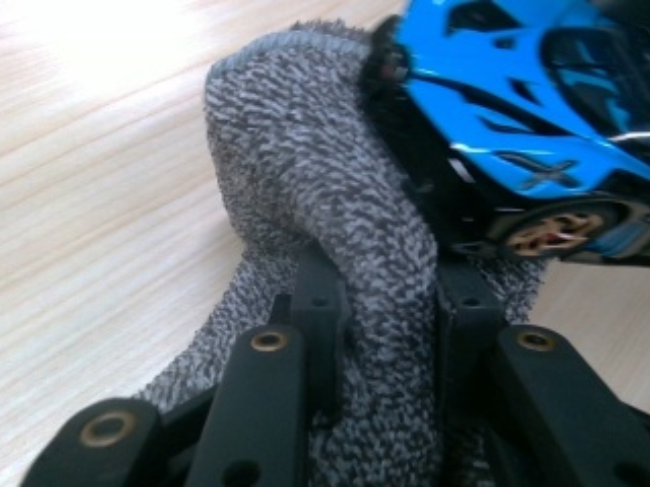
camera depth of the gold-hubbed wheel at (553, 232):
80 mm
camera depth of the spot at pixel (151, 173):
173 mm
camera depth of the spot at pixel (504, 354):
64 mm
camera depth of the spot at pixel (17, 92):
178 mm
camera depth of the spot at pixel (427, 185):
84 mm
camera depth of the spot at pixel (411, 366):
77 mm
